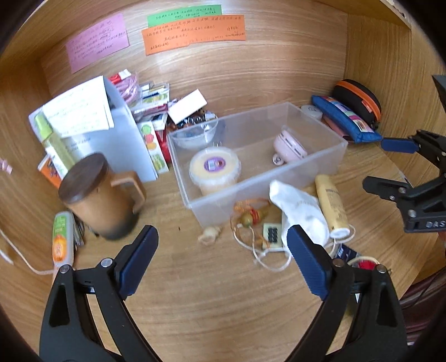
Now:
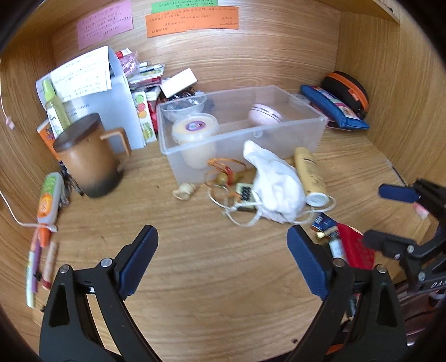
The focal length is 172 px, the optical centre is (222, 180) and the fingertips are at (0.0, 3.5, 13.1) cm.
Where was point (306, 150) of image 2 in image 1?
[326, 177]
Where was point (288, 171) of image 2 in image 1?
[314, 212]
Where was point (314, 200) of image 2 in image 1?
[337, 234]
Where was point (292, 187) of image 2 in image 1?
[319, 228]
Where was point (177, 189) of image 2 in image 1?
[202, 234]
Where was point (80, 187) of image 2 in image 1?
[94, 230]
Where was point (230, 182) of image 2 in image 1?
[255, 222]
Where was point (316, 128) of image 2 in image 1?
[337, 154]
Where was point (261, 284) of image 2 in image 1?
[290, 318]
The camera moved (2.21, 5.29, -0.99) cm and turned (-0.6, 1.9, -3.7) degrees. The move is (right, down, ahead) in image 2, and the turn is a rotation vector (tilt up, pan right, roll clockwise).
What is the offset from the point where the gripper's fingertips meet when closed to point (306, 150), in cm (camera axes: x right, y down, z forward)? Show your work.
In image 1: (326, 177)
Lens distortion: too large to triangulate
Depth by eye: about 25.1 cm
Right of the camera: about 13.5 cm
Down from the camera: about -4.9 cm
From the fingertips = (right, down, depth) - fingertips = (13.5, -4.9, 25.1) - (0.0, 3.5, 13.1) = (13.5, -8.4, 12.0) cm
Between the fingers? no
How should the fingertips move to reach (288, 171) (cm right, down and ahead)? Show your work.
In image 1: (314, 212)
Lens distortion: too large to triangulate
Depth by eye: about 19.2 cm
Right of the camera: about 7.7 cm
Down from the camera: about -1.1 cm
From the fingertips = (right, down, depth) - fingertips = (7.7, -1.1, 19.2) - (0.0, 3.5, 13.1) = (7.7, -4.6, 6.1) cm
Between the fingers? no
